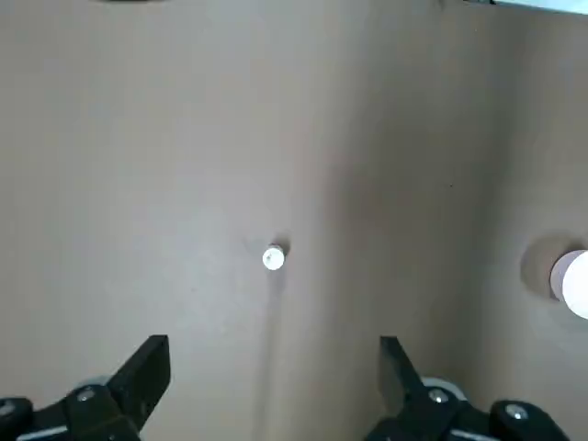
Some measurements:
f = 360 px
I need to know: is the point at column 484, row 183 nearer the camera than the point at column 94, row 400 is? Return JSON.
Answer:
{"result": false}
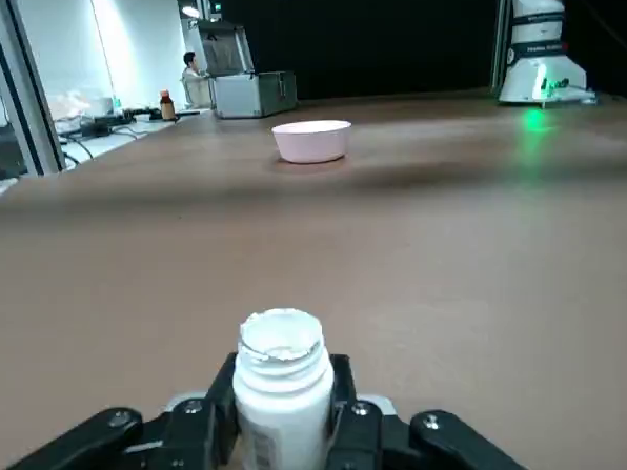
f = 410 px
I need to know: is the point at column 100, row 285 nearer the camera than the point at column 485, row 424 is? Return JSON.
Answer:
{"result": false}
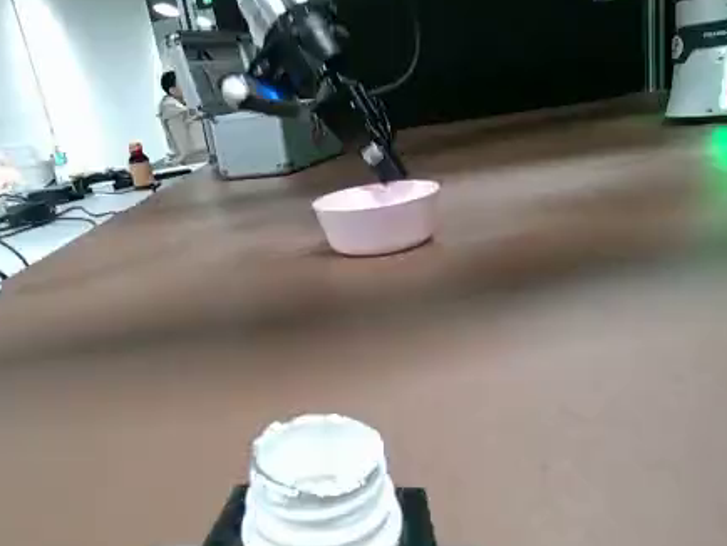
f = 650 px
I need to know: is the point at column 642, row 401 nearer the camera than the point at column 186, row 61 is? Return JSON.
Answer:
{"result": true}
